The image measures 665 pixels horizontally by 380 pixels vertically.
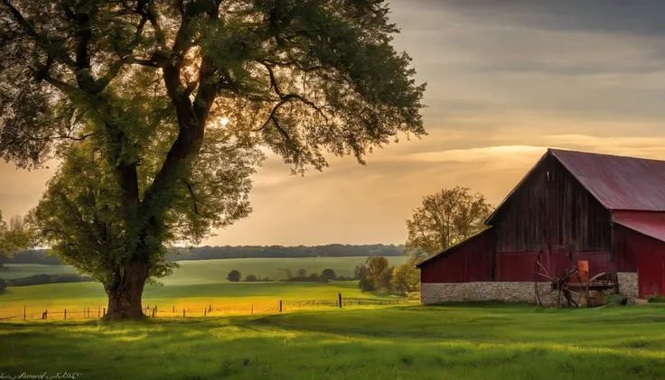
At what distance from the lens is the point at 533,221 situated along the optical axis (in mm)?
59500

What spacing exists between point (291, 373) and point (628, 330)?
16076mm

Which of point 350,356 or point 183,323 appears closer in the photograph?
point 350,356

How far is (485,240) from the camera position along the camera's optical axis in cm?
6297

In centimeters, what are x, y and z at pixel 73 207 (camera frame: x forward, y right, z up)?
(4484, -1451, -96)

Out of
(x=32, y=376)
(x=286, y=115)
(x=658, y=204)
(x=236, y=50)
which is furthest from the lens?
(x=658, y=204)

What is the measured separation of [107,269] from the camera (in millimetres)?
42875

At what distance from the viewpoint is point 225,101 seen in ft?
164

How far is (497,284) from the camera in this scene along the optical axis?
6150 cm

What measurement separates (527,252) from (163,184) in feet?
97.5

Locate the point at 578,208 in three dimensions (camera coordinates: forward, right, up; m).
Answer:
(56.53, 17.40, -1.34)

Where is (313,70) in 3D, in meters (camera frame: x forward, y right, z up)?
(45.59, -1.11, 6.80)

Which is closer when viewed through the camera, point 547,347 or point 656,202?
point 547,347

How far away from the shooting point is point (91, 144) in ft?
154

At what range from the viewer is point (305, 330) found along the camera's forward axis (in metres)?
36.9

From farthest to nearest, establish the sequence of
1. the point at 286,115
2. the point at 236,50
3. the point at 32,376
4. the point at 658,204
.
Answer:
1. the point at 658,204
2. the point at 286,115
3. the point at 236,50
4. the point at 32,376

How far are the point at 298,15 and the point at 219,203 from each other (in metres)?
14.1

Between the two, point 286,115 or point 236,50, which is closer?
point 236,50

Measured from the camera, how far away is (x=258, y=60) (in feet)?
147

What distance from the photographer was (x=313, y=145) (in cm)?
4866

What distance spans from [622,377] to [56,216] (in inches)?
1358

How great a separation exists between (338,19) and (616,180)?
29450 millimetres

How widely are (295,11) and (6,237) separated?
1007 inches
